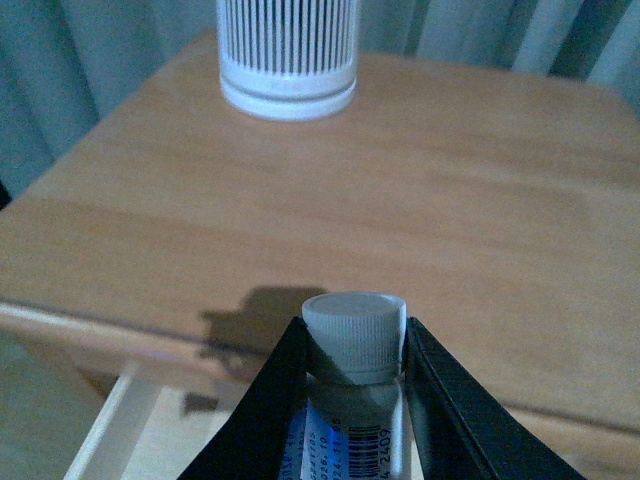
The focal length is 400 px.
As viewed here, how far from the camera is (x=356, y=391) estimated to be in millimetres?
88

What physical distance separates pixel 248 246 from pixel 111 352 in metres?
0.091

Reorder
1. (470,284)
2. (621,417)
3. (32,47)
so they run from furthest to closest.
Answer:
(32,47) → (470,284) → (621,417)

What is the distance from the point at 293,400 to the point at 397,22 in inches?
22.88

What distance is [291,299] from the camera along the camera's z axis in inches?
8.49

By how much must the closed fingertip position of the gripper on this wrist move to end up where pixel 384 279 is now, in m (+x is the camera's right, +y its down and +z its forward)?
(0.029, -0.003, 0.128)

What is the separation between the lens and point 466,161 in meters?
0.318

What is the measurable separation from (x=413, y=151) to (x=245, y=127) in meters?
0.139

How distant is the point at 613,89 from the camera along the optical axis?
1.418ft

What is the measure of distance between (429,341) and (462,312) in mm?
140

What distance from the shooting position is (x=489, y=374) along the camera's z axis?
0.635ft

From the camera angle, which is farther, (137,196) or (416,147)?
(416,147)

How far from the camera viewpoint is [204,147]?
30.4 cm

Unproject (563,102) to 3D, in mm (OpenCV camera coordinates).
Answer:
(249, -146, 404)

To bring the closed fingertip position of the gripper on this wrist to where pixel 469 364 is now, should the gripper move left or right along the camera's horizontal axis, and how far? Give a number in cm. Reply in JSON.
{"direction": "right", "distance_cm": 6.6}

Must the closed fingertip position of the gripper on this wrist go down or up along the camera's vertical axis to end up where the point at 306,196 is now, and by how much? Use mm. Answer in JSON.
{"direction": "up", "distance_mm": 56}

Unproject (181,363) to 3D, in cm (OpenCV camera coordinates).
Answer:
(-6.9, 5.9, 19.7)

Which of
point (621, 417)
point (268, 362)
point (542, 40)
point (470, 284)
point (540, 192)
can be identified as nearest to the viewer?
point (268, 362)

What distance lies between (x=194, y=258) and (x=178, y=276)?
0.049ft

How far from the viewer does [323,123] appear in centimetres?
34.2

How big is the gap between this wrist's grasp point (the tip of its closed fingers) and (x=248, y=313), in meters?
0.118

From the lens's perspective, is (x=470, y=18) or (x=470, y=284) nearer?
(x=470, y=284)

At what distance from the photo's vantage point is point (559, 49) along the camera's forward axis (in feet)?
1.707

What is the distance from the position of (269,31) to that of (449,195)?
0.181m

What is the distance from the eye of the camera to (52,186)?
262 mm

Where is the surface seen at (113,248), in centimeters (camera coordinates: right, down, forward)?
(-12.0, 0.2, 23.0)

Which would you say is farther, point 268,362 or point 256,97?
point 256,97
